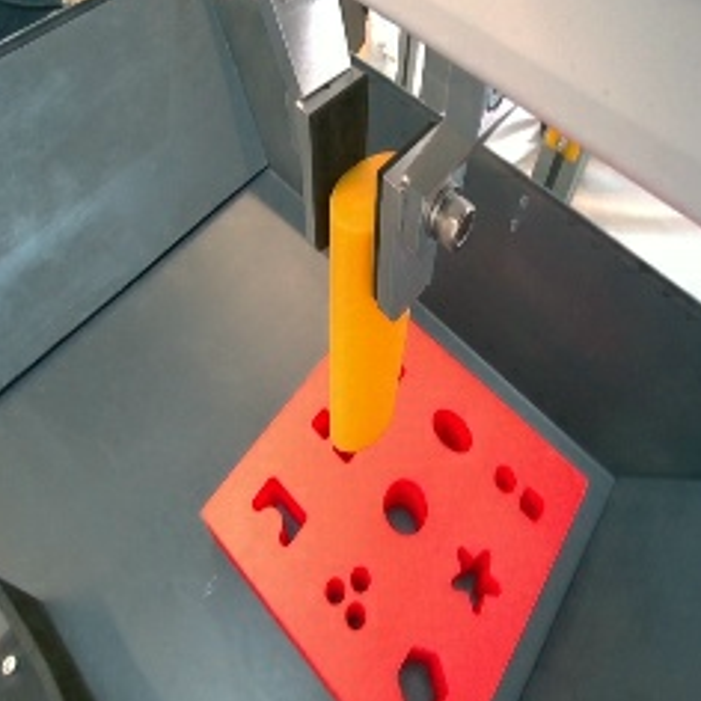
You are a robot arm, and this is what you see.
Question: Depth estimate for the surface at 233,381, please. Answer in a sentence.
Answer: The surface at 233,381 appears at a camera distance of 0.478 m.

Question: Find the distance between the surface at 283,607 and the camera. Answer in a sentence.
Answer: Seen from the camera, the surface at 283,607 lies at a depth of 0.343 m.

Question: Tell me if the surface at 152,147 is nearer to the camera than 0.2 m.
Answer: No.

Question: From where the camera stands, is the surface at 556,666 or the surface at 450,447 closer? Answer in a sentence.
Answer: When the surface at 556,666 and the surface at 450,447 are compared by distance to the camera, the closer is the surface at 556,666.

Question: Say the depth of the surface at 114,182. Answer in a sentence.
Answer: As far as I can tell, the surface at 114,182 is 0.509 m from the camera.

